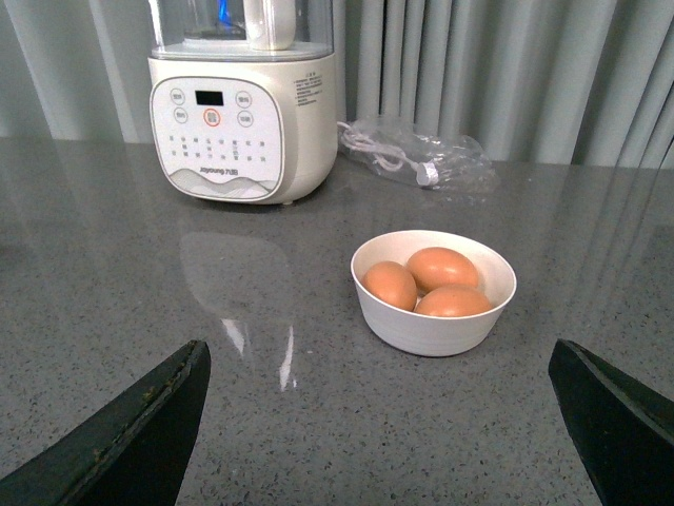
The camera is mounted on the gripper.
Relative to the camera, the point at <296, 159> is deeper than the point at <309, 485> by 25 cm.
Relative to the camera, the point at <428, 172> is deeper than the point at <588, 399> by 47 cm.
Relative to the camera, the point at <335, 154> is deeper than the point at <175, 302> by 20 cm.
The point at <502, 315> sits 33 cm from the camera.
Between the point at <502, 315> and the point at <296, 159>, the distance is 27 cm.
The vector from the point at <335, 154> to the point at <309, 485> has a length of 42 cm.
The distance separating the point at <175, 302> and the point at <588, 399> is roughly 32 cm.
